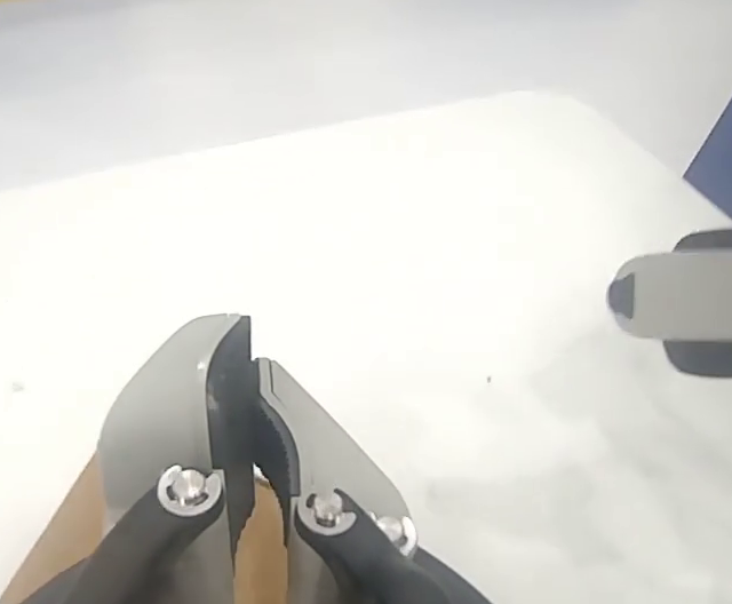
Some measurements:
<question>Is it more than 0.9 meters from the camera to the point at (x=413, y=98)?
1) Yes
2) No</question>
<answer>1) Yes</answer>
<question>Guess how far the point at (x=82, y=181) is from the lens.
1) 0.699 meters
2) 0.385 meters</question>
<answer>2) 0.385 meters</answer>
<question>Camera-to-point at (x=427, y=48) range?
1) 3.697 meters
2) 2.163 meters</question>
<answer>2) 2.163 meters</answer>
<question>Give me the range from the camera to the point at (x=25, y=57).
1) 1.239 meters
2) 0.798 meters
3) 1.923 meters</question>
<answer>3) 1.923 meters</answer>
<question>I need to know if the point at (x=516, y=295) is closer than 0.66 meters to the camera.
1) No
2) Yes</question>
<answer>2) Yes</answer>
<question>What's the length of the vector from the point at (x=82, y=181) to the point at (x=317, y=331)?
1) 0.219 meters
2) 0.140 meters</question>
<answer>1) 0.219 meters</answer>
<question>What depth would a depth sensor at the camera report for the point at (x=317, y=331)?
1) 0.224 meters
2) 0.316 meters
3) 0.446 meters</question>
<answer>2) 0.316 meters</answer>
